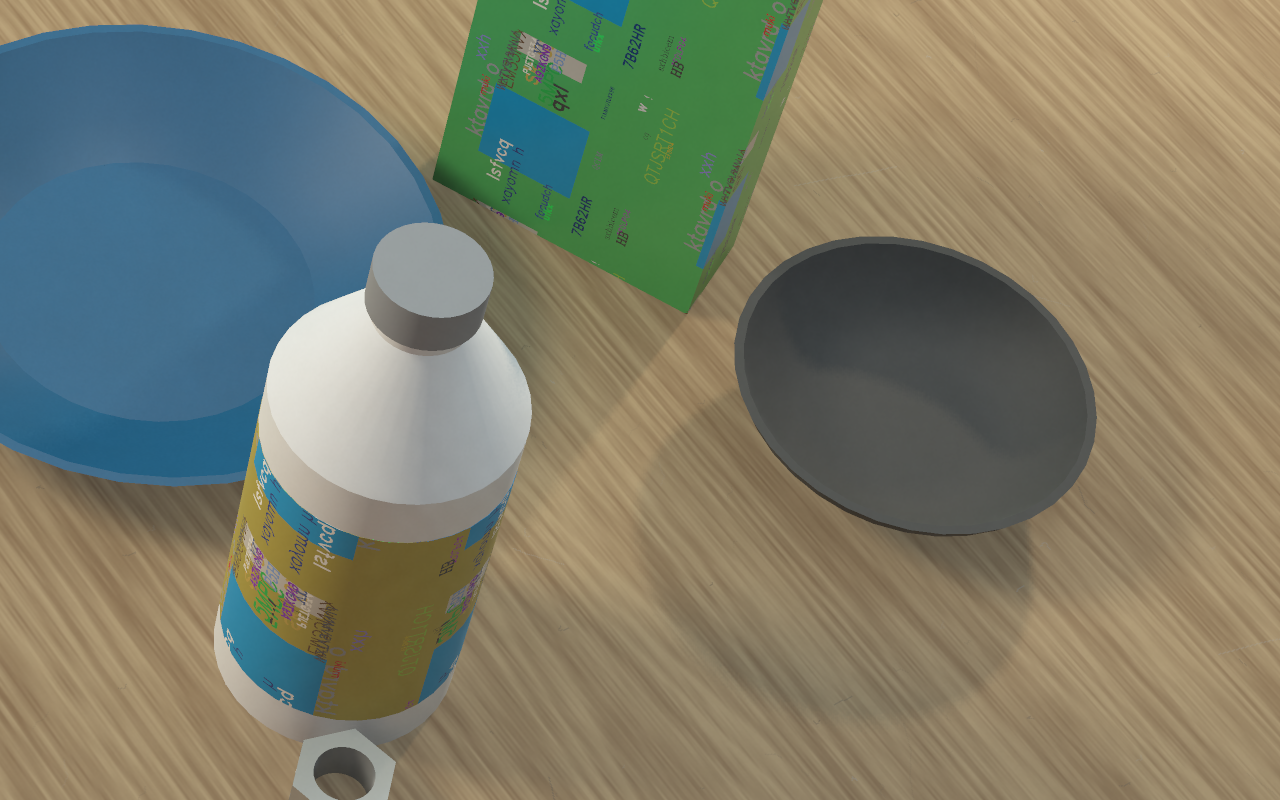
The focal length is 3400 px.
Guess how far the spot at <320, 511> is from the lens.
33.8 inches
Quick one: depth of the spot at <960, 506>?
40.5 inches
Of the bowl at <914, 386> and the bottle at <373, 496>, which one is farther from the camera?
the bowl
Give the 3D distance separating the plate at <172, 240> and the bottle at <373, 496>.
8.3 inches
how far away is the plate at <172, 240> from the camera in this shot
40.5 inches
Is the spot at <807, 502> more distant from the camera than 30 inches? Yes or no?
yes
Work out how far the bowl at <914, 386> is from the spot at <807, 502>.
2.3 inches
